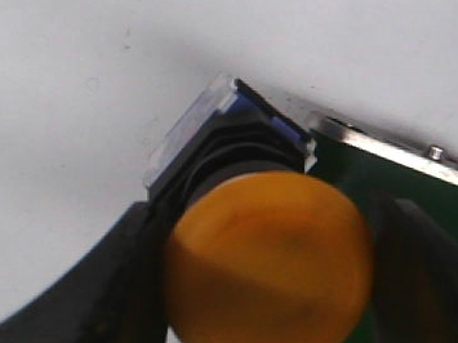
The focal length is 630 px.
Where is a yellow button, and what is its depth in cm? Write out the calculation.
Pixel: (267, 274)
Endpoints: (164, 274), (370, 274)
Apparent size = 370 - 164 = 206 px
Physical size ~ 3.6 cm
Depth = focal length * physical size / apparent size = 630 * 3.6 / 206 = 11.0 cm
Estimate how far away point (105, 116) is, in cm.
26.1
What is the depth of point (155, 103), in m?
0.263
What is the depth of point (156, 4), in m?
0.258
